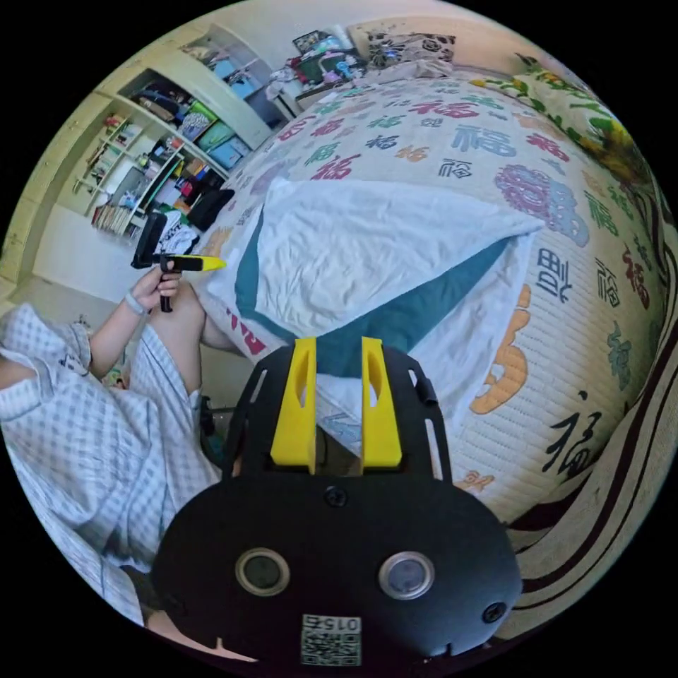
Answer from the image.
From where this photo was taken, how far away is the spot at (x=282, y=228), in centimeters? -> Roughly 33.1 cm from the viewpoint.
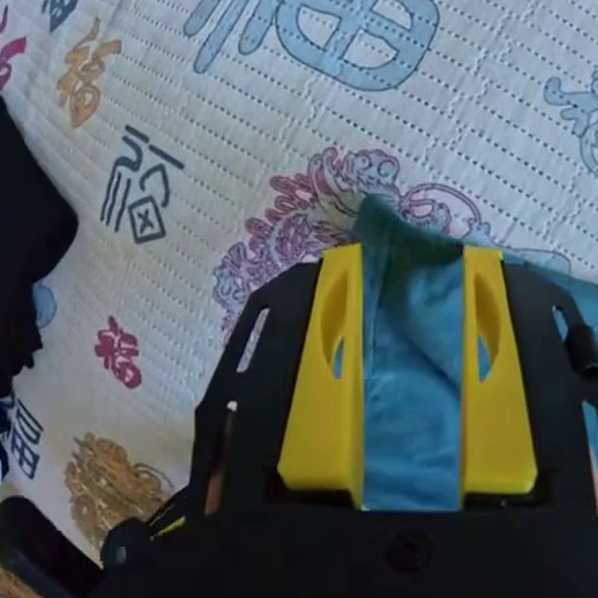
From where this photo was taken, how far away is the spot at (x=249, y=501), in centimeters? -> Roughly 6.3 cm from the viewpoint.
